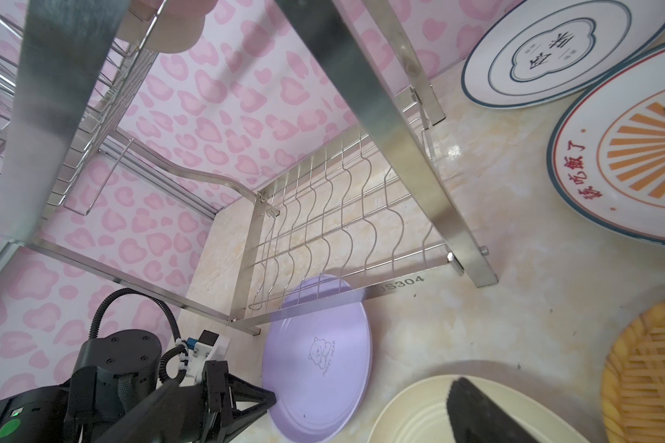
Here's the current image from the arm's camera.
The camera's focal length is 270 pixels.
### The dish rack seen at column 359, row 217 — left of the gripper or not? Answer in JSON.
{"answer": false}

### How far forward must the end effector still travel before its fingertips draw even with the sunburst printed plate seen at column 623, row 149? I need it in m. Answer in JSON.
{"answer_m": 0.189}

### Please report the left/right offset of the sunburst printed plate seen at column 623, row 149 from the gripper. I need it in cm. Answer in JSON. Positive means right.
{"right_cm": 28.6}

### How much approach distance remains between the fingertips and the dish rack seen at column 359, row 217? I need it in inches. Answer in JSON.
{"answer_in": 13.3}

